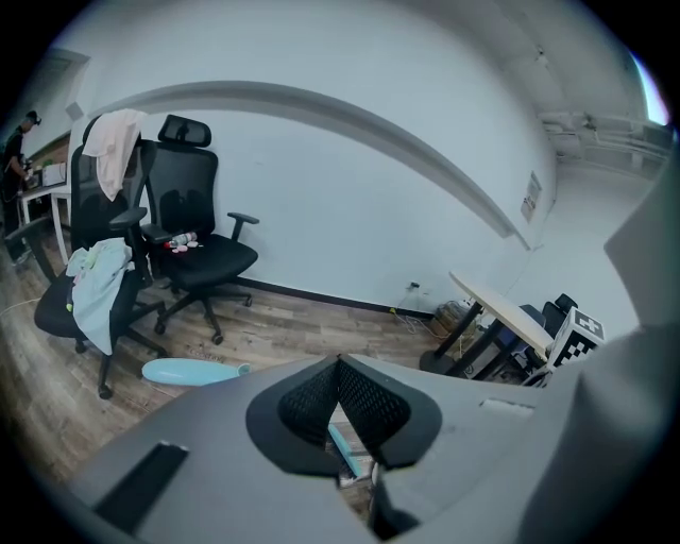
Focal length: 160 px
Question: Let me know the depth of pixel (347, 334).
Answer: Seen from the camera, pixel (347, 334) lies at a depth of 123.5 cm.

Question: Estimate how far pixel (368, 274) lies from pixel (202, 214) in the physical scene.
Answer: As the crow flies, pixel (202, 214) to pixel (368, 274) is 137.6 cm.

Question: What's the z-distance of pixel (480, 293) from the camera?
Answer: Pixel (480, 293) has a depth from the camera of 70.9 cm.

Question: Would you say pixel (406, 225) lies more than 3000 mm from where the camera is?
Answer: no

